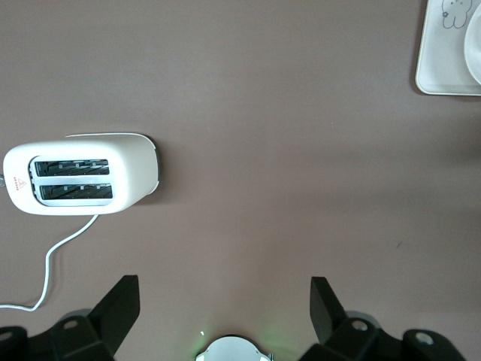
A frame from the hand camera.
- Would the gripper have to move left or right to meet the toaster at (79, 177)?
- Left.
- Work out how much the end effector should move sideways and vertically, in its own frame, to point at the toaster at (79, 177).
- The gripper should go 27.5 cm left and 4.4 cm up.
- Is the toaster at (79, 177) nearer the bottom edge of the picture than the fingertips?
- No.
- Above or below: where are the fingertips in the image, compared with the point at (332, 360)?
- The fingertips appear above the point at (332, 360) in the image.
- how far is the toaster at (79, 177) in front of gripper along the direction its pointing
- About 34.5 cm, forward only.
